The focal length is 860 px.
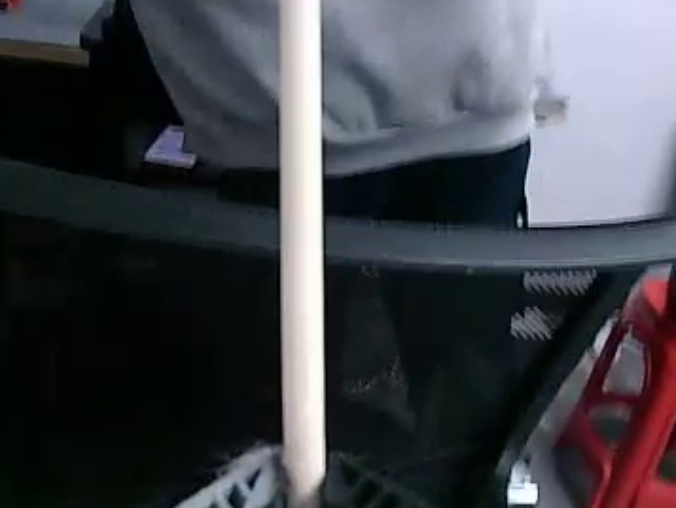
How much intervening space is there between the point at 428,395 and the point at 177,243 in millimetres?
207

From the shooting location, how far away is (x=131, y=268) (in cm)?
48.6

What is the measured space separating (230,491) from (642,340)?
1343 mm

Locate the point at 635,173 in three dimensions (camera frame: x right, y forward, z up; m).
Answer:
(0.752, 2.212, 0.202)

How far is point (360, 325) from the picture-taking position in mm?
531

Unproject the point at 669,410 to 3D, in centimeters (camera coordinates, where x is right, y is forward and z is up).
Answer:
(49.9, 130.0, -23.6)

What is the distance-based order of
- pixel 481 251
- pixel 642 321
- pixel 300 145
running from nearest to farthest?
pixel 300 145, pixel 481 251, pixel 642 321

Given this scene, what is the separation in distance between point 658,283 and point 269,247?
111.3 cm

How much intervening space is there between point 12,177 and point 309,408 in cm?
38.2

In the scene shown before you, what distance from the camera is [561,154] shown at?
85.87 inches

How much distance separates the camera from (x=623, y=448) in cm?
135.1

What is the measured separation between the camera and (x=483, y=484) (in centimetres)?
62.9

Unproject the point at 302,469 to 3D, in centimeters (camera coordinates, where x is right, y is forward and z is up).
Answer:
(-0.5, 11.8, -3.0)

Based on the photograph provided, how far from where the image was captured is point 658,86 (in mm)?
2105

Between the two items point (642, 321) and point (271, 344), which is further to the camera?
point (642, 321)

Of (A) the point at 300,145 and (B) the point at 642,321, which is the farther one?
(B) the point at 642,321

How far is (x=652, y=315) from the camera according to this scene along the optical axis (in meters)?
1.361

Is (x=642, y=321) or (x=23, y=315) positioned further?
(x=642, y=321)

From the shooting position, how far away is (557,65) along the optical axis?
2073 mm

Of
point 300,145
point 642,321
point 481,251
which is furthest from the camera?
point 642,321

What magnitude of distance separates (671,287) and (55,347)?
110.2cm

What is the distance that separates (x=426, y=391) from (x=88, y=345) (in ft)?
0.727

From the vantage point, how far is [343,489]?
11.4 centimetres
